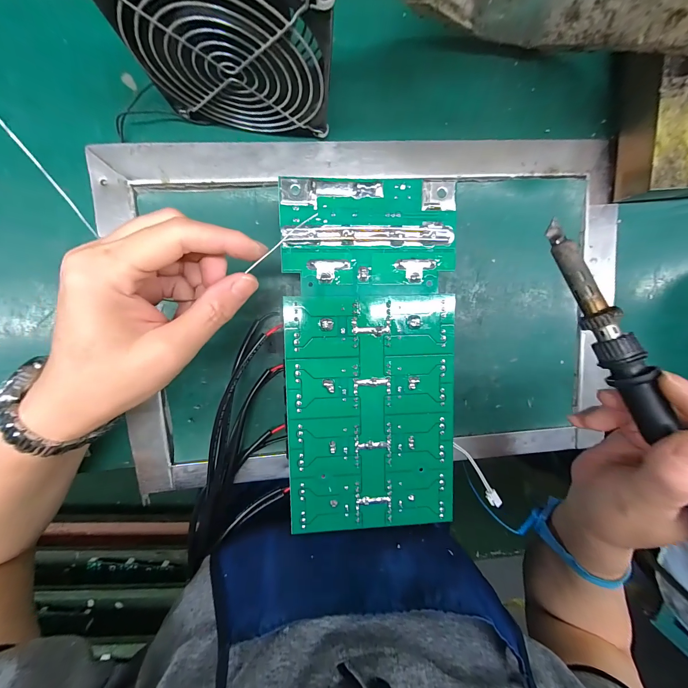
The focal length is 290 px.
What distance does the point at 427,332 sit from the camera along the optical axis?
222 mm

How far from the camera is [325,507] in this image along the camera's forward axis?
227 millimetres

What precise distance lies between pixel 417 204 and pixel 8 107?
0.316 meters

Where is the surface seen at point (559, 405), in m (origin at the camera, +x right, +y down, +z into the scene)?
(0.213, 0.061, 0.290)

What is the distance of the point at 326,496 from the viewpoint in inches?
8.92

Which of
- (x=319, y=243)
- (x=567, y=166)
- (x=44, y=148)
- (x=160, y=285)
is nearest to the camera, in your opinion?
(x=160, y=285)

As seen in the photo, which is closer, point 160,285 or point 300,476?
point 160,285

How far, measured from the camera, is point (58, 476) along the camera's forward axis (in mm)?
203

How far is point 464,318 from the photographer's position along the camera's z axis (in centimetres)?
28.1

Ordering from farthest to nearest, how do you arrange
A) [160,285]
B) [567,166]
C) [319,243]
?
1. [567,166]
2. [319,243]
3. [160,285]

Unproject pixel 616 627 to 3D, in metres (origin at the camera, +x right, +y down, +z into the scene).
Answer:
(0.247, 0.257, 0.265)

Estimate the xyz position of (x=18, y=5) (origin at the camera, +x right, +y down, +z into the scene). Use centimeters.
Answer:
(-24.1, -25.1, 21.6)

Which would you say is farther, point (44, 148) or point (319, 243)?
point (44, 148)

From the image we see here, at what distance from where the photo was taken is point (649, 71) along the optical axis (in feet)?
0.751

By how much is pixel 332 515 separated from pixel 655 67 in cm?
42.7

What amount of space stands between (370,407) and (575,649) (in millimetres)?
320

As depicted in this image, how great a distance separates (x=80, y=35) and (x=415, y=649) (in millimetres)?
488

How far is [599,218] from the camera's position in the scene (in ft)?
0.902

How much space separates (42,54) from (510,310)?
0.434 m

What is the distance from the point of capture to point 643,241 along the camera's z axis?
1.094 feet

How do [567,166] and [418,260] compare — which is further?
[567,166]

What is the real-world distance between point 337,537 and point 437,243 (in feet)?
0.791

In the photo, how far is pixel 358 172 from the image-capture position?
0.819 ft
